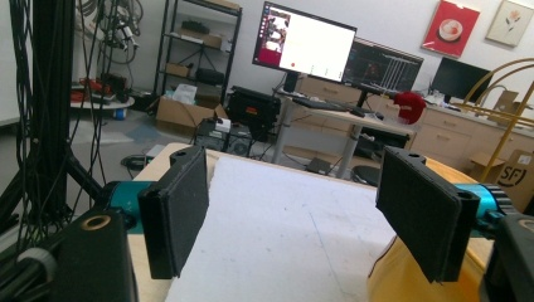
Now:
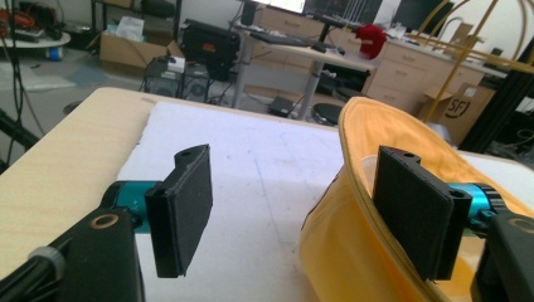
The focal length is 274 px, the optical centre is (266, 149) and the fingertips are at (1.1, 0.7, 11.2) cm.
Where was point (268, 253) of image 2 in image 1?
[332, 301]
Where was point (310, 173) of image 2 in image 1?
[363, 229]
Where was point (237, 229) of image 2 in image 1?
[300, 276]
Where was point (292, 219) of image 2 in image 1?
[351, 272]
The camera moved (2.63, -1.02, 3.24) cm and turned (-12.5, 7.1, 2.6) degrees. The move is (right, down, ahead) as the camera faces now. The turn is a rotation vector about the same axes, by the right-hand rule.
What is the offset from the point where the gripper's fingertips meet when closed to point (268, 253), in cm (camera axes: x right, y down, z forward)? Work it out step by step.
Match in image 1: (332, 301)
Lens distortion: small
Corrected for the turn = (332, 301) rotated by (12.5, -7.1, -2.6) degrees = (298, 226)
Parallax in x = 298 - 268 = 30 px
Pixels from centre = 298 - 266 = 32 px
Depth = (focal length * move right - pixels from centre * move ahead) / parallax = (274 * 2.63 - 32 * 3.24) / 30 = (720.62 - 103.68) / 30 = 616.94 / 30 = 20.6 cm
Right of the camera = (x - centre x) * depth / focal length = (268 - 266) * 20.6 / 274 = 0.2 cm
Down from the camera = (y - centre y) * depth / focal length = (253 - 149) * 20.6 / 274 = 7.8 cm
Offset = (right, down, depth) - fingertips = (0.2, 7.8, 20.6) - (1.1, 0.7, 11.2) = (-0.9, 7.1, 9.4) cm
Would closing now pinch that exact spot? no
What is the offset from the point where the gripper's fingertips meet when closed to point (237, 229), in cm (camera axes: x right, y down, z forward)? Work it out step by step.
Match in image 1: (300, 276)
Lens distortion: small
Corrected for the turn = (300, 276) rotated by (12.5, -7.1, -2.6) degrees = (269, 208)
Parallax in x = 269 - 237 = 32 px
Pixels from centre = 269 - 266 = 3 px
Depth = (focal length * move right - pixels from centre * move ahead) / parallax = (274 * 2.63 - 3 * 3.24) / 32 = (720.62 - 9.72) / 32 = 710.9 / 32 = 22.2 cm
Right of the camera = (x - centre x) * depth / focal length = (237 - 266) * 22.2 / 274 = -2.3 cm
Down from the camera = (y - centre y) * depth / focal length = (229 - 149) * 22.2 / 274 = 6.5 cm
Offset = (right, down, depth) - fingertips = (-2.3, 6.5, 22.2) - (1.1, 0.7, 11.2) = (-3.4, 5.8, 11.0) cm
Would closing now pinch that exact spot? no
